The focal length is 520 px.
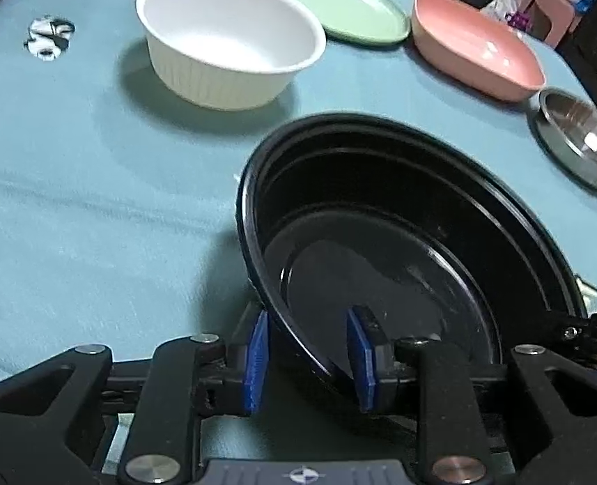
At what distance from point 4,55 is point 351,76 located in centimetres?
24.4

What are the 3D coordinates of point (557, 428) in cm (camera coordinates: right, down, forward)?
(3.8, 2.8, 6.7)

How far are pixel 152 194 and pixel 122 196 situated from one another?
0.58 inches

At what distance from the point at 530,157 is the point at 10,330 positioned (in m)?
0.38

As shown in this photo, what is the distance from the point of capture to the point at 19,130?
0.787 feet

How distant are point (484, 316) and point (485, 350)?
0.02 meters

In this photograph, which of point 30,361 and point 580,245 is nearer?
point 30,361

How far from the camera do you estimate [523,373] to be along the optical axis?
0.09 meters

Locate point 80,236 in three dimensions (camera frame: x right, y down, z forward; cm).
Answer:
(-9.6, -0.1, 21.7)

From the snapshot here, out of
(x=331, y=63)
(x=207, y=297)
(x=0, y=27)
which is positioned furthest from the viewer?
(x=331, y=63)

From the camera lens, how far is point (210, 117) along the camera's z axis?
0.29 meters

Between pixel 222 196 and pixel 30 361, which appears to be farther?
pixel 222 196

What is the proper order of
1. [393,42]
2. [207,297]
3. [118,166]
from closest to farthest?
[207,297]
[118,166]
[393,42]

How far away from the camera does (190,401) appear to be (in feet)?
0.27

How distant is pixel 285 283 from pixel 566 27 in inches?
52.03

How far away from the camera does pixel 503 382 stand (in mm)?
93

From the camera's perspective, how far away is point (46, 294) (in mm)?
194

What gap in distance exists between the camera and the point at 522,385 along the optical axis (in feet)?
0.27

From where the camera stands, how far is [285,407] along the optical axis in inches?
7.83

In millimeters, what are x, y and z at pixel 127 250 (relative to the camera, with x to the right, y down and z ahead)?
(-75, 4, 221)

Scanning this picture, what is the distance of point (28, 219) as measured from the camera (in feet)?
0.69

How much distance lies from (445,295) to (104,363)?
0.584ft

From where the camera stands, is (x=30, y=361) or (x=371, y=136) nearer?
(x=30, y=361)
